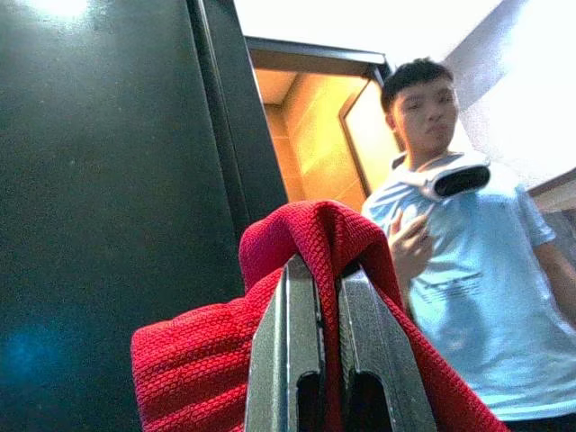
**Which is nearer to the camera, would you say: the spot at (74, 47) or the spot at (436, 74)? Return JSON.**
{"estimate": "spot at (74, 47)"}

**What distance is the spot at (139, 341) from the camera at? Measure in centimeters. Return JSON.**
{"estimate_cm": 10.1}

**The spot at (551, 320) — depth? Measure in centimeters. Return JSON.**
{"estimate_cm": 83.4}

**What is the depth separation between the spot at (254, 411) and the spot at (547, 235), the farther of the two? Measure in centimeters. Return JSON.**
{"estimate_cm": 83.8}

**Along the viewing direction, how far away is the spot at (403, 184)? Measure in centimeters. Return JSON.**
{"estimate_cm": 98.1}

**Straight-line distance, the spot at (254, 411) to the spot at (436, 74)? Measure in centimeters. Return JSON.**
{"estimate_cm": 98.4}

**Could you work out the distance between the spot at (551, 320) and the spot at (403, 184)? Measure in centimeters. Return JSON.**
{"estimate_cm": 46.1}

